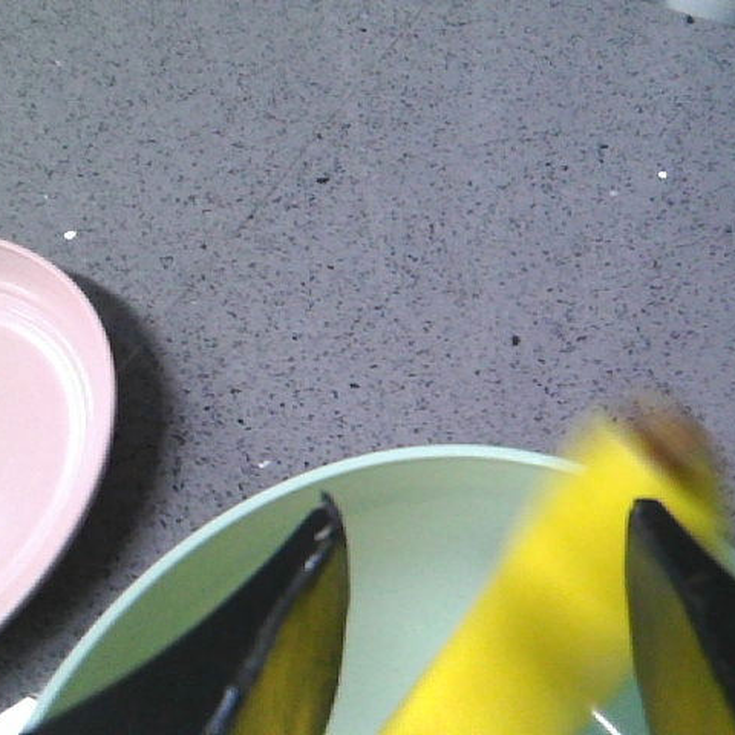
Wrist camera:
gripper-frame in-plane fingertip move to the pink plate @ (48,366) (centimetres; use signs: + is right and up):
(-17, -4)
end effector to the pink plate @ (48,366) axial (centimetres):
19
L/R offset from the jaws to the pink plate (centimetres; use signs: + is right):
-17
